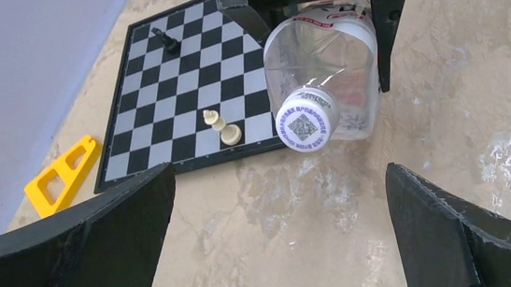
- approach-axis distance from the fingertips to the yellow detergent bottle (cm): Can't see any yellow detergent bottle.
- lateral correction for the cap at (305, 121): right
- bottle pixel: (331, 65)
